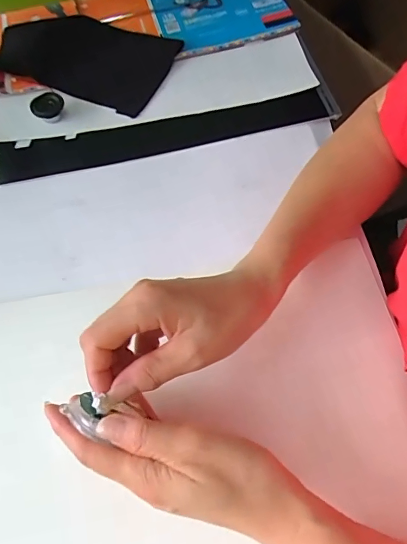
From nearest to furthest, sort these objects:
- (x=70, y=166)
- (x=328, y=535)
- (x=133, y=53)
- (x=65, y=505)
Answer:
(x=328, y=535), (x=65, y=505), (x=70, y=166), (x=133, y=53)

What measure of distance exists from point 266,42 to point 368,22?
1093 millimetres

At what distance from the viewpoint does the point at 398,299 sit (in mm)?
336

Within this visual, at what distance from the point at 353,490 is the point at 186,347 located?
166 millimetres

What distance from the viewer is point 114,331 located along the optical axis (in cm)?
25.8

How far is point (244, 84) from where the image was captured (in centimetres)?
54.9

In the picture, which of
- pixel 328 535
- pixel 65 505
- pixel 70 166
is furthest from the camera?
pixel 70 166

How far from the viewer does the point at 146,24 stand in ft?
1.894

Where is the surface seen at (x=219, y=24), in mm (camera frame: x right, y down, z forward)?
(20, -308, 547)

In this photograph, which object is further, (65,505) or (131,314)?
(65,505)

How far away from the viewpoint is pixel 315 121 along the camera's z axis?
0.463 meters

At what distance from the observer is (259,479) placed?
237 mm

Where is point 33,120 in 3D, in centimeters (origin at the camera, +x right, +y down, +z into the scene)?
(-18.9, -16.8, 48.8)

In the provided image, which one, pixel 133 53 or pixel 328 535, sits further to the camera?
pixel 133 53

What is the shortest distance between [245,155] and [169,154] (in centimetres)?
8.3

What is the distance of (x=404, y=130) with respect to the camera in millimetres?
342

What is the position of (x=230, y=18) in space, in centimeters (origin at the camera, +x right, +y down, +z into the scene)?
(3.4, -31.5, 54.7)

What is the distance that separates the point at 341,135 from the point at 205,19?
284 millimetres

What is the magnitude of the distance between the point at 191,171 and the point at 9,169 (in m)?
0.192

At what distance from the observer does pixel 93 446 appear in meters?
0.263

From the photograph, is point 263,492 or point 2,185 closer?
point 263,492

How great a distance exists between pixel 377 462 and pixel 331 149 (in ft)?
0.852

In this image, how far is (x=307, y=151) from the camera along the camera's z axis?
19.16 inches
